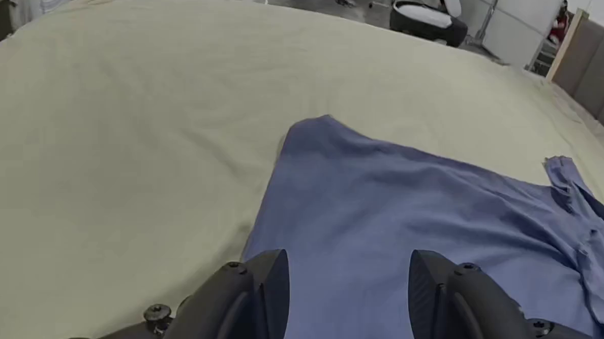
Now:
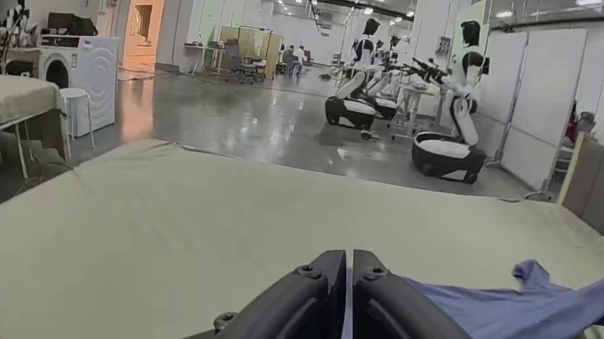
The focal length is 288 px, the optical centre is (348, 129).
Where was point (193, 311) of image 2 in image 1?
[97, 139]
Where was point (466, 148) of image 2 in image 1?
[448, 18]
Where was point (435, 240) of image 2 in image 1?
[421, 75]
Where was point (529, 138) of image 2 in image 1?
[514, 21]
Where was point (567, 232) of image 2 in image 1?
[560, 105]
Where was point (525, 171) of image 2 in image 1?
[507, 55]
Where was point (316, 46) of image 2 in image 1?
out of view
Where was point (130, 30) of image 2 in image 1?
out of view
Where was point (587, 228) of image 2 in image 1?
[580, 109]
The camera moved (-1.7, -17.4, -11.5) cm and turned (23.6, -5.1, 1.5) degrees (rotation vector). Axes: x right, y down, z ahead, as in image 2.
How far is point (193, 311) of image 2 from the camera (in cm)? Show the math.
In image 1: (97, 139)
Lens distortion: too large to triangulate
Depth by eye ≈ 36.7 cm
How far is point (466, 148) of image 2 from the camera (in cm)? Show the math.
In image 1: (448, 18)
Lens distortion: too large to triangulate
Depth by eye ≈ 264.9 cm
